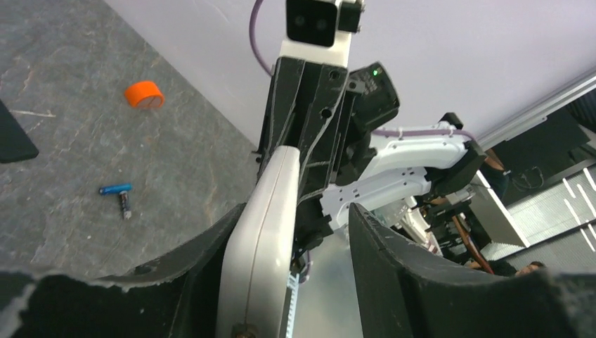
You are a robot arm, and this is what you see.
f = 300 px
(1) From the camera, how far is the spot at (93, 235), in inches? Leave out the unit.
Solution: 14.8
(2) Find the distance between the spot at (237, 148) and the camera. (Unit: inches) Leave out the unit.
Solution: 29.2
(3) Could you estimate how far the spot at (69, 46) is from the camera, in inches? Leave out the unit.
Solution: 20.2
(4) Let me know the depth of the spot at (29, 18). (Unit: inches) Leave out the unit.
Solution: 19.0
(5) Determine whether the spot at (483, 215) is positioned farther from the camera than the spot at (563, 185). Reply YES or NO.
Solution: NO
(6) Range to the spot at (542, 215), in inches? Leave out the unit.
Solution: 152.2
